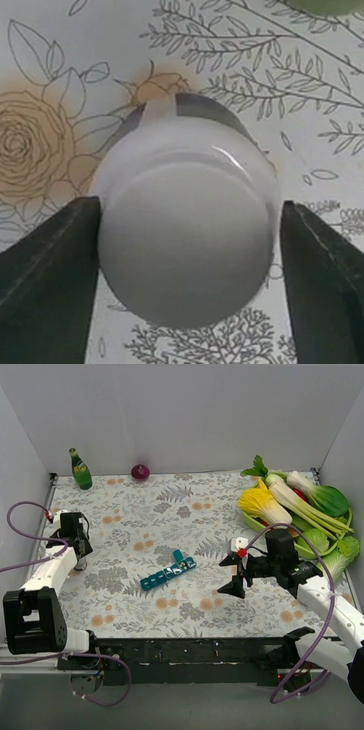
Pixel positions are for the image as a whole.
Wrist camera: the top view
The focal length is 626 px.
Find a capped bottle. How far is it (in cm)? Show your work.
Position in the image: (185, 229)
Opposite edges: (100, 223), (280, 199)
Size in the image = sqrt((280 - 100)^2 + (223 - 199)^2) = 182 px
Real size ≈ 4.1 cm
Depth = focal length * real size / size in the image = 626 * 4.1 / 182 = 14.1 cm
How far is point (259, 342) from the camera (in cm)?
23.1
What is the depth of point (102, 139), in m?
0.225
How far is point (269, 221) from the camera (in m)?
0.138
